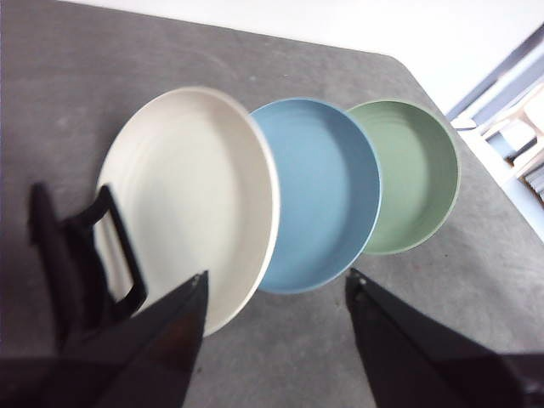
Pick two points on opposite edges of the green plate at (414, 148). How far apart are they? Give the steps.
Real size ≈ 17.8 cm
Edge pixels: (400, 101), (415, 245)
Apparent size = √((415 - 400)² + (245 - 101)²) = 145 px
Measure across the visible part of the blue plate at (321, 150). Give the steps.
Real size ≈ 18.2 cm
Edge pixels: (314, 100), (322, 284)
Apparent size = √((322 - 314)² + (284 - 100)²) = 184 px
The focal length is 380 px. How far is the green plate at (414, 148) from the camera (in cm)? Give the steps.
Distance from the camera = focal length · real size / apparent size = 380 · 17.8 / 145 = 46.6 cm
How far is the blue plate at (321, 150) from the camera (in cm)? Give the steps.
Distance from the camera = focal length · real size / apparent size = 380 · 18.2 / 184 = 37.6 cm
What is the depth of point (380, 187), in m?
0.349
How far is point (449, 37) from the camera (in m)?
1.061
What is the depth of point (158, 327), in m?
0.092
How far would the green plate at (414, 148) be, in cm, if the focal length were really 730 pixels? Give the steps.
Distance from the camera = focal length · real size / apparent size = 730 · 17.8 / 145 = 89.6 cm
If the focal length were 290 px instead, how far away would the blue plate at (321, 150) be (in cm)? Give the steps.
Distance from the camera = focal length · real size / apparent size = 290 · 18.2 / 184 = 28.7 cm
